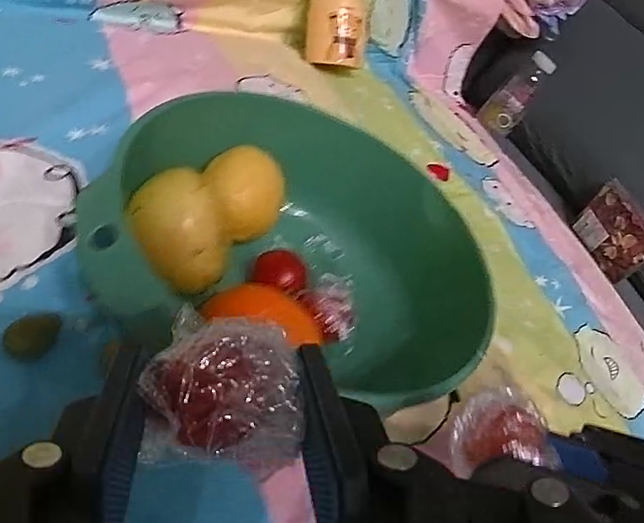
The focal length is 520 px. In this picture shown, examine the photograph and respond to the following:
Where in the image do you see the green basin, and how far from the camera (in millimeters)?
[401, 259], 336 millimeters

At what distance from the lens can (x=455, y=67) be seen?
78.3 centimetres

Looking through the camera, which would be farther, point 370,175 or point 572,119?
point 572,119

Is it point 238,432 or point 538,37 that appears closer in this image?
point 238,432

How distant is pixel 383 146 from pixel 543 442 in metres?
0.22

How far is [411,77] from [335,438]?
73.1 cm

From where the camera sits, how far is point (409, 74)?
0.74 meters

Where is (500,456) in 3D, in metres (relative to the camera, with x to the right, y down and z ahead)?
(0.053, 0.056, 0.135)

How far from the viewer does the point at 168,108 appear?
0.25m

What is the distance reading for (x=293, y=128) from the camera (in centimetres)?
31.9

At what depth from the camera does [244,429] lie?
0.10 metres

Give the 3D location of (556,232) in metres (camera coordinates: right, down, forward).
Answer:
(0.321, -0.034, 0.648)

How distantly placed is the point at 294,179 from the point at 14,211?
179 millimetres

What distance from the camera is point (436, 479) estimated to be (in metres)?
0.08

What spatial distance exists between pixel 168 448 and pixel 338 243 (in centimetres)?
25.3

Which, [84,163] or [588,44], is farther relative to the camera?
[588,44]

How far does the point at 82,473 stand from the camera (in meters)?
0.07

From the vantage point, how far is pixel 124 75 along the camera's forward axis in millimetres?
371
